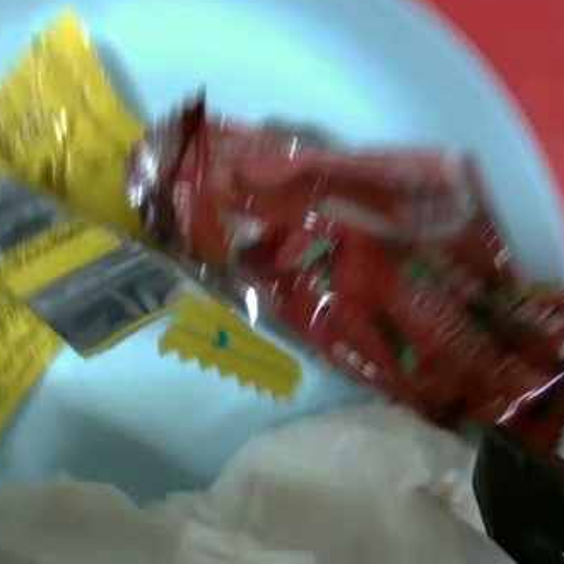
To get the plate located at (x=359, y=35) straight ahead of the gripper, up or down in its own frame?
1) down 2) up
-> 2
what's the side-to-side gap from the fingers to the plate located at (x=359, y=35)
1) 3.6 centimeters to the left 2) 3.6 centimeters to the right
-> 2
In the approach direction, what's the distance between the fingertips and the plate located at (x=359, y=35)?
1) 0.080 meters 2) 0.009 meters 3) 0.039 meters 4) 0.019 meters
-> 1
